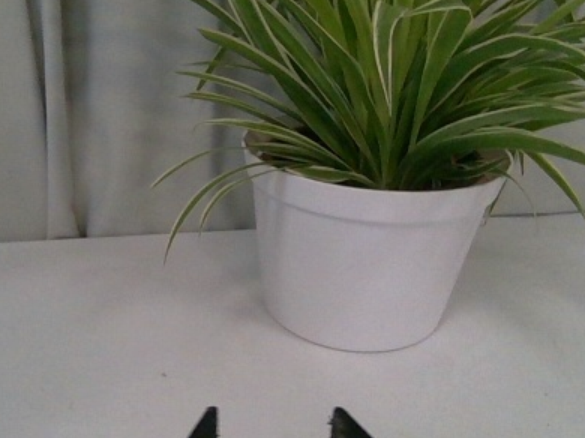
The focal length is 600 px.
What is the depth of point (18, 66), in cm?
47.6
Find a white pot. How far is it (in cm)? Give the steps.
Position in the image: (359, 263)
Edges: (260, 259), (461, 265)
Size in the image = √((461 − 260)² + (265 − 259)²) = 201 px
Physical size ≈ 13.9 cm
Depth = focal length × physical size / size in the image = 600 × 13.9 / 201 = 41.5 cm
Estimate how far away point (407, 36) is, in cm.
32.3
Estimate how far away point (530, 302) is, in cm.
49.3
